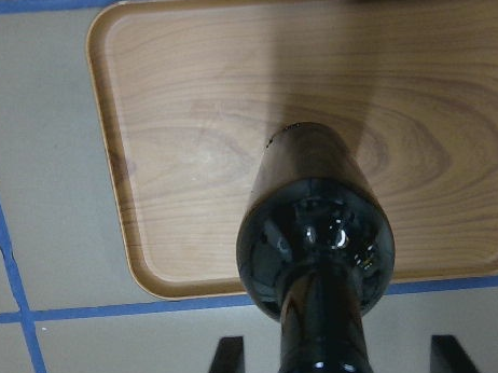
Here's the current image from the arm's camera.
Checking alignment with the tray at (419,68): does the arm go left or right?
right
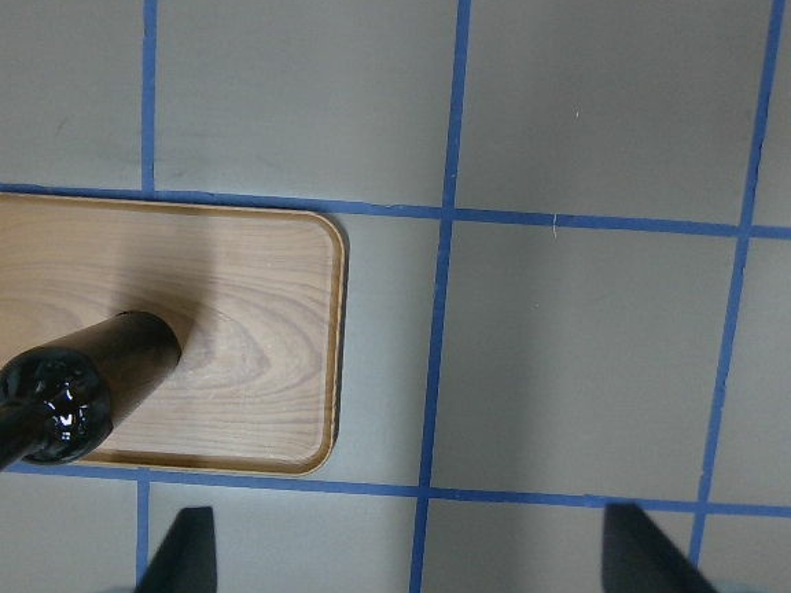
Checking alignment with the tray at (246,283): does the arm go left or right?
left
